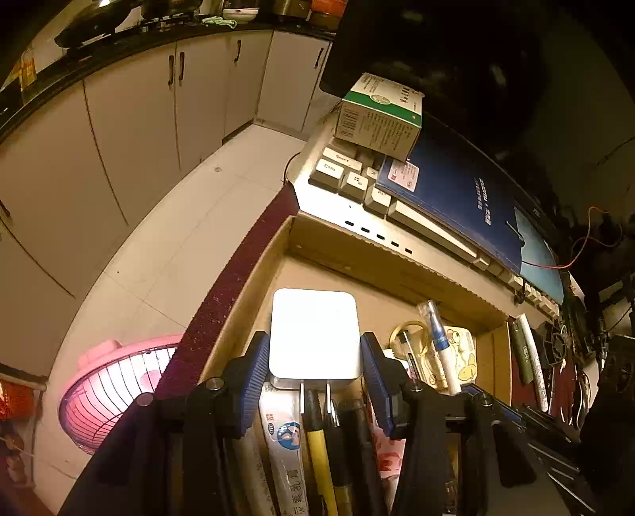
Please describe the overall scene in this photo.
A gripper holds a white, square object above an open cardboard box containing pens and other small items. A keyboard with several things resting on it lies beyond the box. To the left, a pink basket stands on a pale tiled floor near light-coloured cabinets with a dark countertop.
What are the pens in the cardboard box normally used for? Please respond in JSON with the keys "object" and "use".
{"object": "pens", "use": "writing or drawing"}
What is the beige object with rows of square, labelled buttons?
It is a computer keyboard.
Distance of the white plug charger located at column 314, row 333 from the lens? (in millimeters)
~116 millimetres
